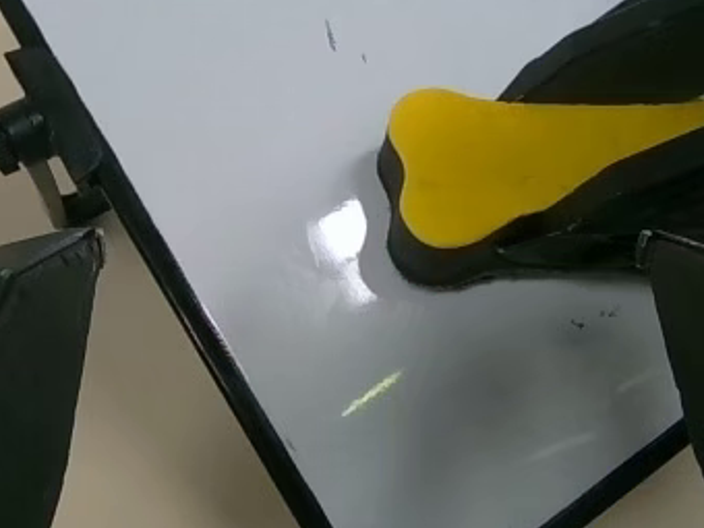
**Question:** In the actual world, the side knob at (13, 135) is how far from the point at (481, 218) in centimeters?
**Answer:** 9.2

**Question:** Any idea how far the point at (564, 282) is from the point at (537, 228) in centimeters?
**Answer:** 2.4

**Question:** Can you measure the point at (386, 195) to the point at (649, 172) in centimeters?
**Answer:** 5.3

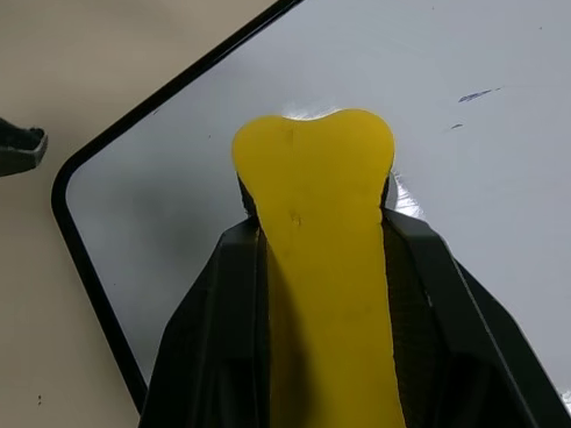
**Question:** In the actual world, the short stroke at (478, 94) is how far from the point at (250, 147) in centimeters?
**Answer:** 6.1

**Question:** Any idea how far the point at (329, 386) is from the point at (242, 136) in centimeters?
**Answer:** 5.3

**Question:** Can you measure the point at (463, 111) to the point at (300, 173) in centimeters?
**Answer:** 4.9

